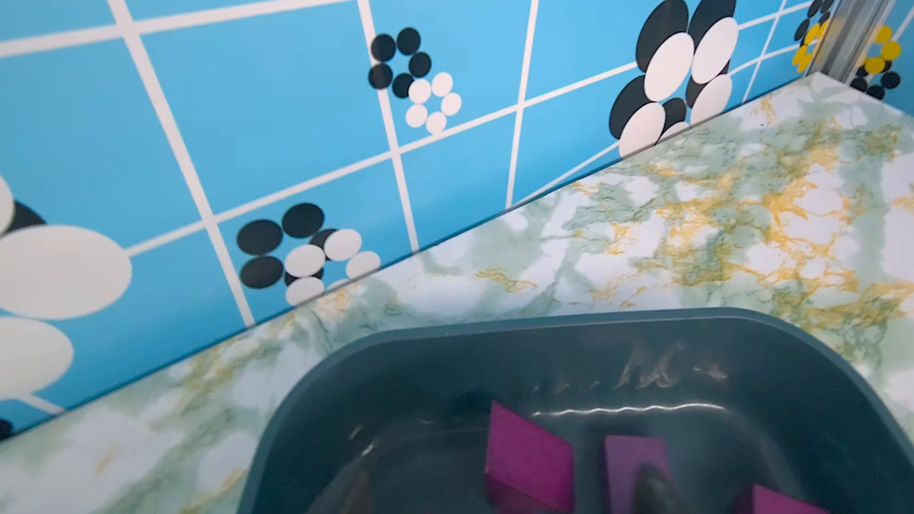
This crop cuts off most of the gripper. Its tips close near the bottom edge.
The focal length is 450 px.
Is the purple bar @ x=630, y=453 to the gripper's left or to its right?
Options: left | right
right
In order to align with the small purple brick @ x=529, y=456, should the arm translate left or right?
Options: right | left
right
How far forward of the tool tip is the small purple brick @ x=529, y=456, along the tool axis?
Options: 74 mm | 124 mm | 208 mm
74 mm
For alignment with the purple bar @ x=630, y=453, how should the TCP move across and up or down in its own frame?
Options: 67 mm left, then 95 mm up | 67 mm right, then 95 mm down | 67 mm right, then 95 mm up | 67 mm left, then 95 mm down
67 mm right, then 95 mm down
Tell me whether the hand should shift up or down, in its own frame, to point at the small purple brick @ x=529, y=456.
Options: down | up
down
